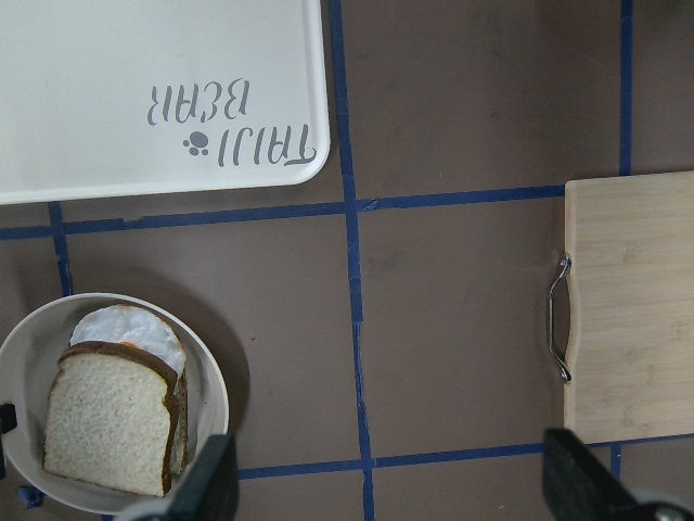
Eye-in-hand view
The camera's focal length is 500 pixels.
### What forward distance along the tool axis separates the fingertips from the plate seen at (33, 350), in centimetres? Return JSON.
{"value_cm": 27.2}

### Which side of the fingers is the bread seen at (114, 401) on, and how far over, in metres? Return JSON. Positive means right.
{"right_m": -0.200}

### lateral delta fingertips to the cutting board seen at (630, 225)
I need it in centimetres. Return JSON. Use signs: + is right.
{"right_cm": 22.5}

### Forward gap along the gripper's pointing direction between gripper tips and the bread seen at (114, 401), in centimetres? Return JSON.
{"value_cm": 23.4}

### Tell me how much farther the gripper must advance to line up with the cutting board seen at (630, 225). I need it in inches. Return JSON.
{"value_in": 10.8}

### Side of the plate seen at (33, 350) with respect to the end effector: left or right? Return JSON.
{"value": "left"}

